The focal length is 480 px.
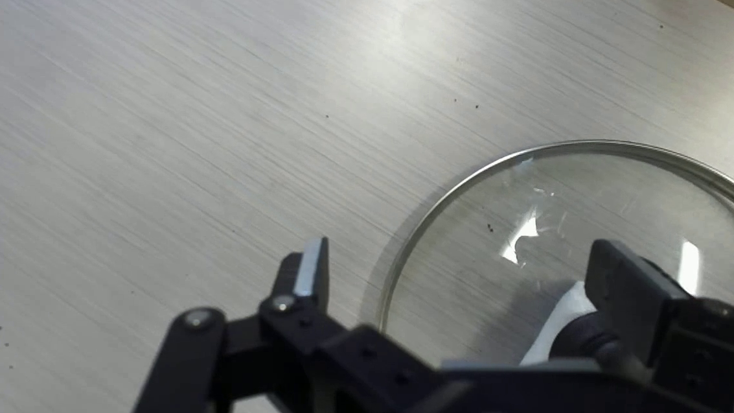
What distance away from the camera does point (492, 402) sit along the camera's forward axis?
2.97 inches

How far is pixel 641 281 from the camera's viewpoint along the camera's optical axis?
12.8 centimetres

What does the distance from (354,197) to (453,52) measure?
112mm

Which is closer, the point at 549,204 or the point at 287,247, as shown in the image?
the point at 549,204

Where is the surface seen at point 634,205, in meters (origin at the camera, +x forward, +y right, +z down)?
(0.287, 0.162, -0.001)

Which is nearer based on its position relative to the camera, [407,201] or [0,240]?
[407,201]

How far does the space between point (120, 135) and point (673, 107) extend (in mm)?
357

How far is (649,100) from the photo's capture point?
0.940ft

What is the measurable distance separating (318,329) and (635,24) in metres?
0.29

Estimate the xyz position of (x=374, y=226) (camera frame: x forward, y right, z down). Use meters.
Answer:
(0.308, 0.005, 0.013)

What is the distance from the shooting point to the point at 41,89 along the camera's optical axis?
13.24 inches

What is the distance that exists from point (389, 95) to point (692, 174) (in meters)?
0.19

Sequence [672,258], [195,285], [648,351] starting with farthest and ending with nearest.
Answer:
[195,285], [672,258], [648,351]

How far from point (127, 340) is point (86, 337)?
0.096ft

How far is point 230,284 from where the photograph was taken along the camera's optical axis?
32.0cm

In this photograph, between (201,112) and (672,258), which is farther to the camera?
(201,112)

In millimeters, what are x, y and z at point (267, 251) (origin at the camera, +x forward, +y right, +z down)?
(317, -66, 30)

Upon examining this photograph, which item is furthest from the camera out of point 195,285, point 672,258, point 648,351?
point 195,285

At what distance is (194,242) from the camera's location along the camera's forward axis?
323 mm

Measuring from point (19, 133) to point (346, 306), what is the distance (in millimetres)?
263

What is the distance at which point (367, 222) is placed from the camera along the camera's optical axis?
1.013 ft

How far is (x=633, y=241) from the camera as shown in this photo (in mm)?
288

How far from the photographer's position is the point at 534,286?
0.967 ft
